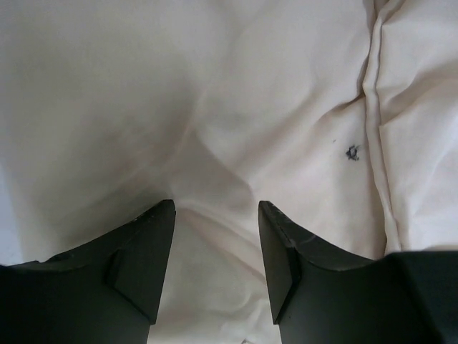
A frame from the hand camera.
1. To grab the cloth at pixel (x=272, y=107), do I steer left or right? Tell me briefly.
Right, that's it.
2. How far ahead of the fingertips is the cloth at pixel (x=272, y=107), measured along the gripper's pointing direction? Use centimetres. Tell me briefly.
3.9 centimetres.
